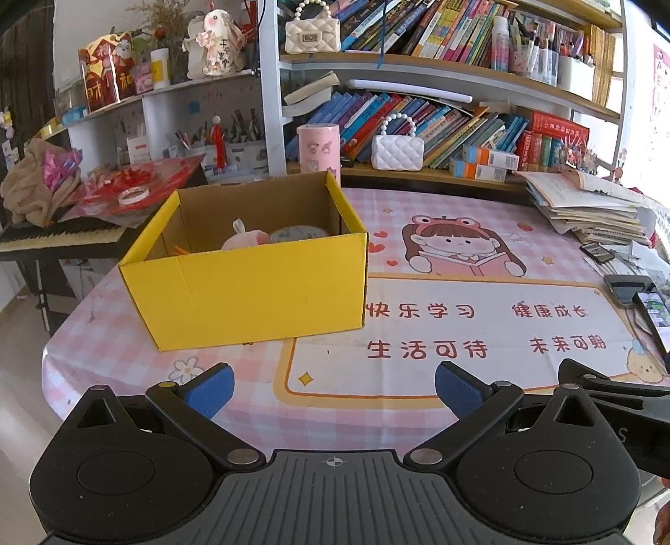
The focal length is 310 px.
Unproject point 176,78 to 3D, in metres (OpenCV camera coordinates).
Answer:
(-0.461, -0.608, 0.660)

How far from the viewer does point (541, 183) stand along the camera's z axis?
55.6 cm

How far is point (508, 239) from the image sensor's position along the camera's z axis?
53.2 centimetres

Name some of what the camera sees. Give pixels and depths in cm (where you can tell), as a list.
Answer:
- pink plush toy (245, 238): 36.2 cm
- keyboard (58, 238)
- yellow cardboard box (251, 289): 28.8 cm
- pink desk mat (461, 336): 33.7 cm
- round tin (297, 233)

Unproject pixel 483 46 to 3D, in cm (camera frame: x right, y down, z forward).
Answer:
(36.6, -60.2, 53.5)

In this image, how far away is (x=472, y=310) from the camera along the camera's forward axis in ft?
1.224

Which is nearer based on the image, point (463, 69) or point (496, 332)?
point (496, 332)

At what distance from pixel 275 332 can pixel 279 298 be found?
47 mm

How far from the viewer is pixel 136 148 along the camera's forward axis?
0.784 meters

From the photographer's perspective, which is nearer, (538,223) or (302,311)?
(302,311)

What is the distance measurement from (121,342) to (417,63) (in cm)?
78.1

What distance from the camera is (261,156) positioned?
0.855 m

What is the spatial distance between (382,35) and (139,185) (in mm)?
692

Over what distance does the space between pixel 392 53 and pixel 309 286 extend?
67.7 cm

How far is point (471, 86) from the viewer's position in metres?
0.687

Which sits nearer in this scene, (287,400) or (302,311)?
(287,400)

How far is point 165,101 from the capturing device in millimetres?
751

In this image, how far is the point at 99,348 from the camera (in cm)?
31.2
